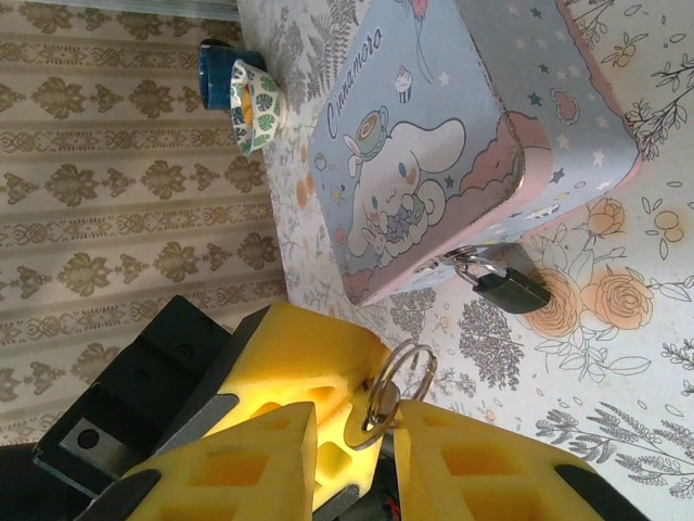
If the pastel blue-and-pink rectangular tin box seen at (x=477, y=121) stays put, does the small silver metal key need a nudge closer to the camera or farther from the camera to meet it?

farther

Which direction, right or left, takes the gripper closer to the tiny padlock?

right

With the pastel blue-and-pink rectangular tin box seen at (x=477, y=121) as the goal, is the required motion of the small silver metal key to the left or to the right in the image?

right

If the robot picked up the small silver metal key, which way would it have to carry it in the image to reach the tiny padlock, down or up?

up

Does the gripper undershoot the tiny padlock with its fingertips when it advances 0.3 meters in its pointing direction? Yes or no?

no

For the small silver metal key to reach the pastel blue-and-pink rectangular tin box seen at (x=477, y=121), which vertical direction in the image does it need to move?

up

